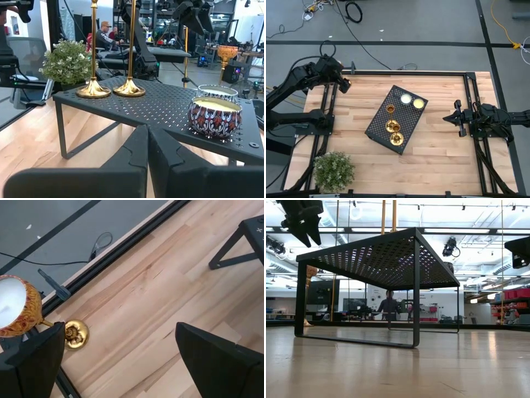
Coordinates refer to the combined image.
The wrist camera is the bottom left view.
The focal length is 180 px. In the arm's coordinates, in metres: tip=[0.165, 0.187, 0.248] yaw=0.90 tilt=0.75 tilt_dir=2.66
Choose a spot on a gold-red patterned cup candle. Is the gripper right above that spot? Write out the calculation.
Gold-red patterned cup candle: at (7, 306)
Where the gripper would land: (134, 359)
Error right in the image ≈ -0.116 m
Error up in the image ≈ 0.037 m
Image right, in the arm's axes = (cos(yaw), sin(yaw)) = (cos(0.90), sin(0.90)) = (0.622, 0.783)
Image up, in the arm's axes = (-sin(yaw), cos(yaw)) = (-0.783, 0.622)
Move = error right × image right + error up × image up = -0.116 × (0.622, 0.783) + 0.037 × (-0.783, 0.622) = (-0.101, -0.068) m
Target = tip + move = (0.165, 0.187) + (-0.101, -0.068) = (0.064, 0.119) m
Distance to move = √((-0.101)² + (-0.068)²) = 0.122 m
Lined up (within 0.02 m)? 0.122 ≥ 0.02, so no
